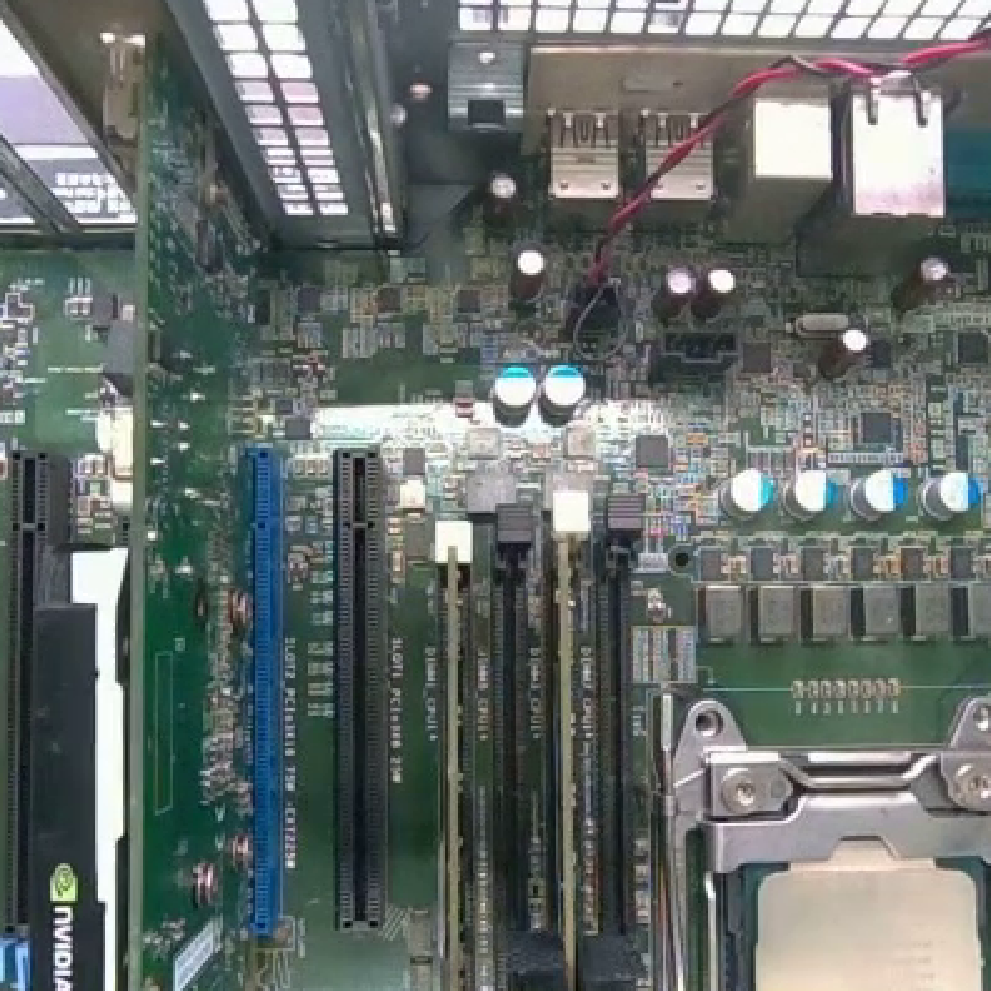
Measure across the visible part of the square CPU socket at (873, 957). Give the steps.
Physical size ≈ 4.3 cm
Opposite edges: (757, 956), (982, 959)
Size in the image = √((982 - 757)² + (959 - 956)²) = 225 px
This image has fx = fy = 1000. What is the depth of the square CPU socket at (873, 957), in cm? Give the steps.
Distance = focal length · physical size / size in the image = 1000 · 4.3 / 225 = 19.1 cm
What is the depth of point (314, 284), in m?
0.198
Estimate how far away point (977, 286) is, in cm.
20.3
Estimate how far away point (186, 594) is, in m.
0.140
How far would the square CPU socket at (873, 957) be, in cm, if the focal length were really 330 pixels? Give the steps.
Distance = focal length · physical size / size in the image = 330 · 4.3 / 225 = 6.3 cm
